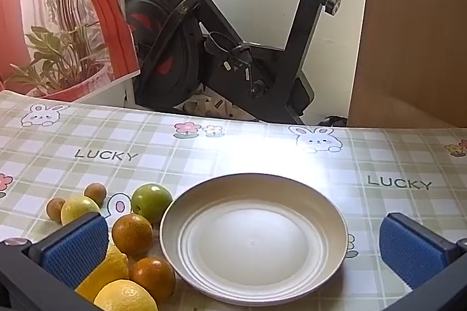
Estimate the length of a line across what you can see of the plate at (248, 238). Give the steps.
Real size ≈ 18.9 cm
Edge pixels: (160, 240), (347, 240)
Size in the image = 347 − 160 = 187 px
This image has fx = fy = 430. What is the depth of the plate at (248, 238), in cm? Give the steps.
Depth = focal length × real size ÷ size in the image = 430 × 18.9 ÷ 187 = 43.5 cm
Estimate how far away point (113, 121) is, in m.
0.652
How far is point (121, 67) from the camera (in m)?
1.399
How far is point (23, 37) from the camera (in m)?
1.102
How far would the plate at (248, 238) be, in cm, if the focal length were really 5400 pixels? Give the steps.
Depth = focal length × real size ÷ size in the image = 5400 × 18.9 ÷ 187 = 545.8 cm
